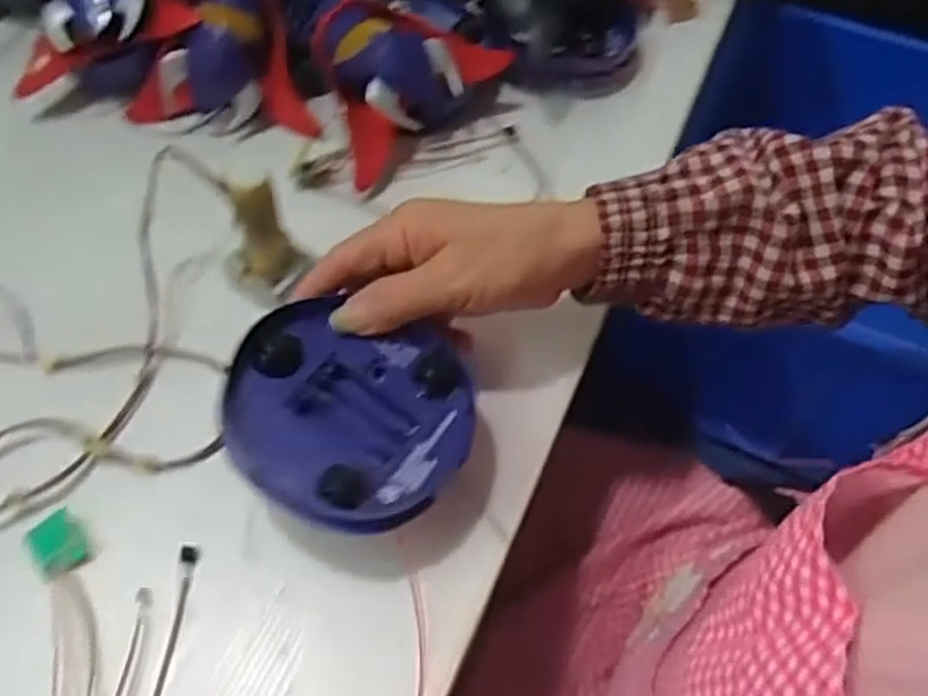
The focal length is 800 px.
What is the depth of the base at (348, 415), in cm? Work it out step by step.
Edge pixels: (219, 415), (477, 415)
Physical span ≈ 11.6 cm
Span in the image = 477 - 219 = 258 px
Distance = focal length · physical span / span in the image = 800 · 11.6 / 258 = 36.0 cm
